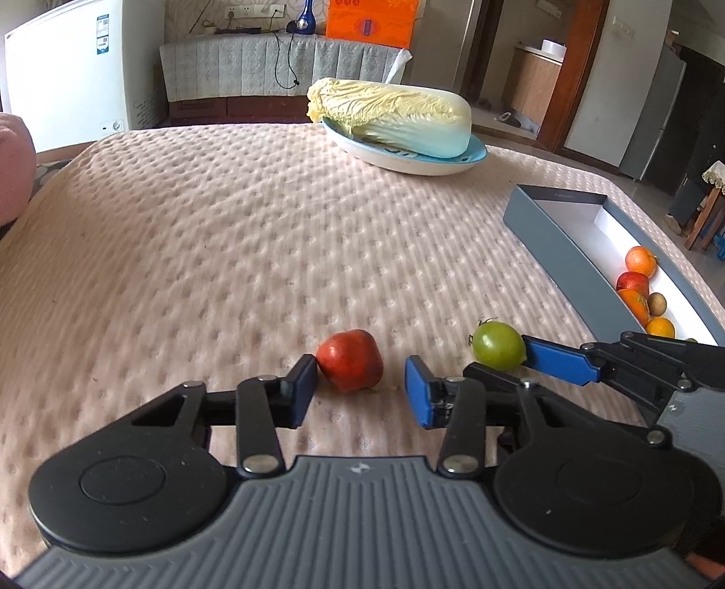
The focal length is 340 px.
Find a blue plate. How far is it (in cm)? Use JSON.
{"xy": [476, 156], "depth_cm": 36.8}
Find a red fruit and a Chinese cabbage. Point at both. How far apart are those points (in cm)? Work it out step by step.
Red fruit: pixel (349, 367), depth ≈ 15.1 cm
Chinese cabbage: pixel (394, 118), depth ≈ 34.5 cm
Gap in the image plane ≈ 22.7 cm
Depth gap = 34.5 − 15.1 = 19.4 cm
Distance = √(gap in the image plane² + depth gap²) = √(22.7² + 19.4²) = 29.9 cm
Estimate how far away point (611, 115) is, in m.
2.014
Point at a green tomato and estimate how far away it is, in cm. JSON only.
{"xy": [498, 345], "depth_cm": 17.3}
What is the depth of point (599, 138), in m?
2.192
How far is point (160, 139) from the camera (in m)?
0.356
